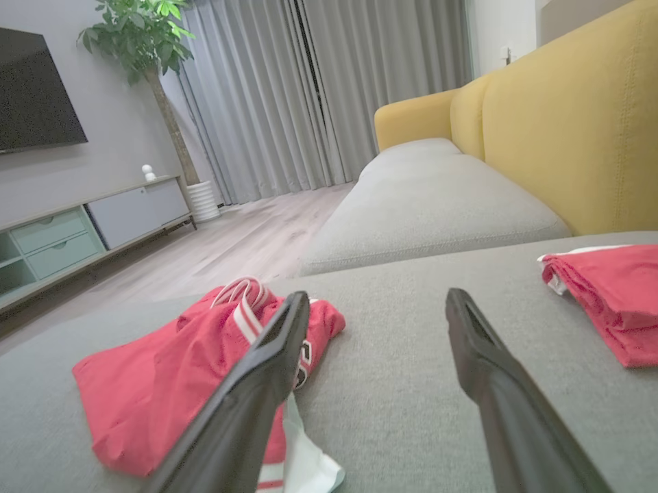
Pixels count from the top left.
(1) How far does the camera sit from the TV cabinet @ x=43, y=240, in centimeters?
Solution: 203.6 cm, roughly.
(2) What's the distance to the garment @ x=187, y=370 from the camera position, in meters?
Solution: Around 0.236 m.
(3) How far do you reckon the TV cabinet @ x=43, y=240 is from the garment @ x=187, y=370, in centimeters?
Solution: Straight line: 233.4 cm.
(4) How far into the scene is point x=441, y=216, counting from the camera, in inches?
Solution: Around 27.0 in.
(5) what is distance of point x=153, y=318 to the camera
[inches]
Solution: About 19.9 in.
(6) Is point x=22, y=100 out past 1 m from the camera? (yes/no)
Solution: yes
